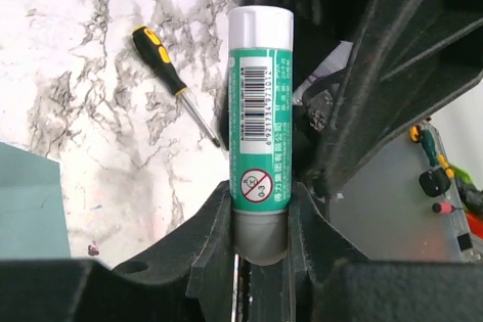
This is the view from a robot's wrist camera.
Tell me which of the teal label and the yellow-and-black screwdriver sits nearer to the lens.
The teal label
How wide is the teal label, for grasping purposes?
About 0.018 metres
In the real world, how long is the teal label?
About 0.047 metres
